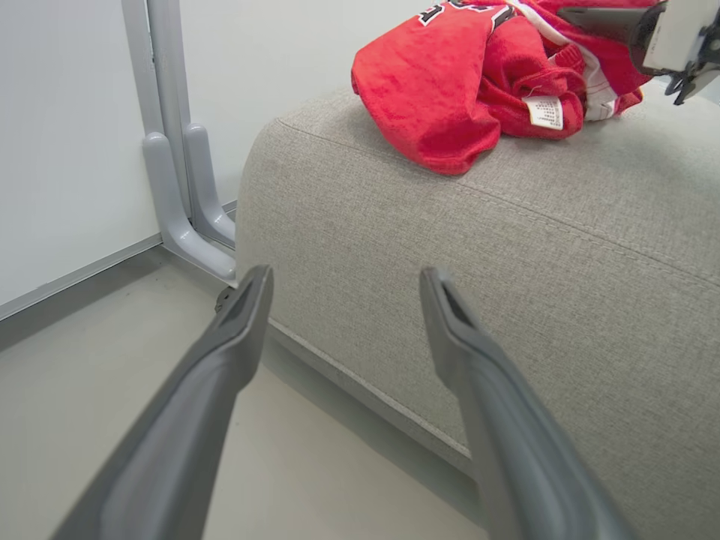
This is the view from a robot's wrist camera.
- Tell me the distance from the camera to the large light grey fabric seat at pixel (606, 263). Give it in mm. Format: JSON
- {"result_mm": 228}
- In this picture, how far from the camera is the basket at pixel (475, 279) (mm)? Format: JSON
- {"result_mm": null}
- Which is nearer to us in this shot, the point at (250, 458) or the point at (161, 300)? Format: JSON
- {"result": "point at (250, 458)"}
